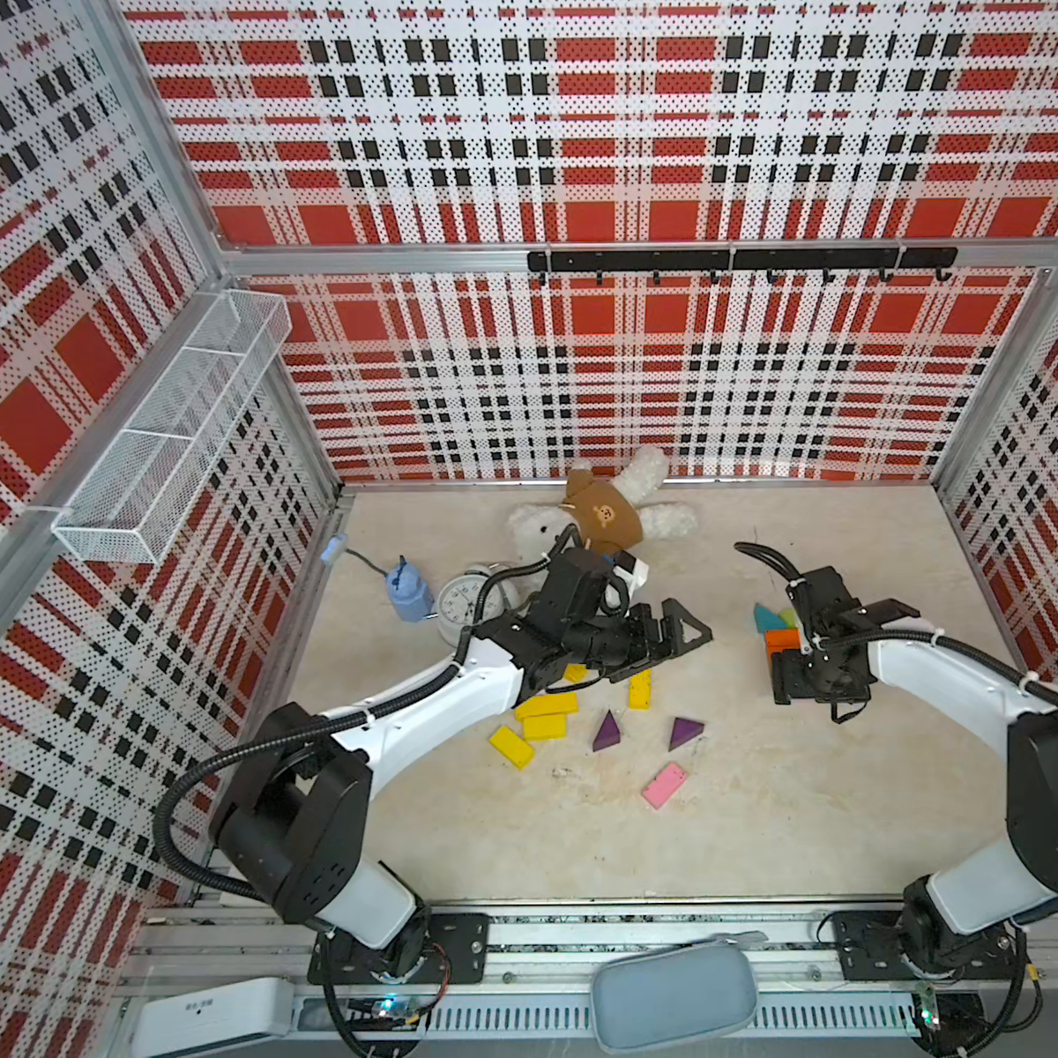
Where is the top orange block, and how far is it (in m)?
(773, 637), 1.014 m
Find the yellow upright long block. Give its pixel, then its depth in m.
(641, 685), 0.958 m
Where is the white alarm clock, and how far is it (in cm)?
(457, 600), 102.7 cm
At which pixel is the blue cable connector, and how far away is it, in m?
(407, 590), 0.986 m
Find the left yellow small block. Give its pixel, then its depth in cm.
(513, 747), 90.6 cm
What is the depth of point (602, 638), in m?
0.71
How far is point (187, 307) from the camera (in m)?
0.86
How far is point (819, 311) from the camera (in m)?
1.01
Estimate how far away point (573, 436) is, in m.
1.22
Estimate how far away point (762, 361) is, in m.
1.09
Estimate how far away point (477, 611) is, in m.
0.69
